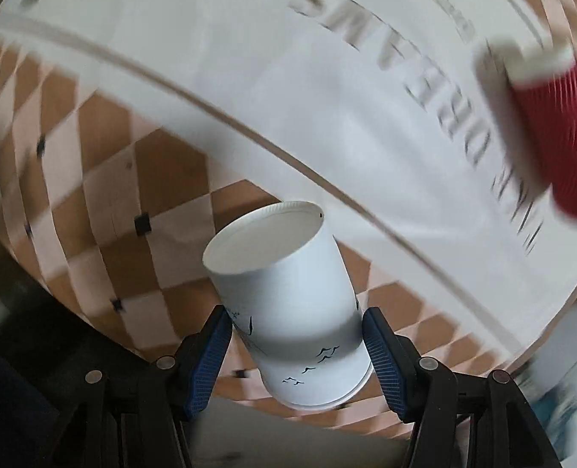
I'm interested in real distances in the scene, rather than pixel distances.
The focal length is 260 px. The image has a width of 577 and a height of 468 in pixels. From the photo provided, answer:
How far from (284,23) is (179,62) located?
1.88 inches

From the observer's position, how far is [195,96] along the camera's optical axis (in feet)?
0.317

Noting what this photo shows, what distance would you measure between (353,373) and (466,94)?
0.145m

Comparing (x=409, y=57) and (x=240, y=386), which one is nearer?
(x=409, y=57)

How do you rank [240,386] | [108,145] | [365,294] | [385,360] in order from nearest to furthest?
[385,360]
[108,145]
[365,294]
[240,386]

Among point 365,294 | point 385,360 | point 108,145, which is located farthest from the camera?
point 365,294

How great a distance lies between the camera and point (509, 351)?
0.171 m

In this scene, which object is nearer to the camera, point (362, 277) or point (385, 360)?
point (385, 360)

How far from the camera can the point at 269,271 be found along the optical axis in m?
0.083

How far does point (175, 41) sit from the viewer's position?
0.085 meters

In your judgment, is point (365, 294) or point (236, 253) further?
point (365, 294)

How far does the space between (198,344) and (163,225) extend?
0.211ft

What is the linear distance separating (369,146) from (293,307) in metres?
0.074

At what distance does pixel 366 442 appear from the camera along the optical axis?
0.227 metres

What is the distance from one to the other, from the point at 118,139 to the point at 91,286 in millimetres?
101

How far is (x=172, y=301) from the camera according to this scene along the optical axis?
0.140 metres

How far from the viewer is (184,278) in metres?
0.133

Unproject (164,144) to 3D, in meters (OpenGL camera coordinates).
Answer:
(-0.057, 0.041, -0.105)

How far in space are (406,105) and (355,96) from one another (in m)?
0.024

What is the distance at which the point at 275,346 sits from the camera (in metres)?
0.094

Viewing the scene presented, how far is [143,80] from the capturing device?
91 mm

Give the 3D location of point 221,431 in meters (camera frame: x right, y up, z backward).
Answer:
(-0.070, -0.201, -0.206)

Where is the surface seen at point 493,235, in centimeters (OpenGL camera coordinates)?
(12.3, 0.0, -12.3)
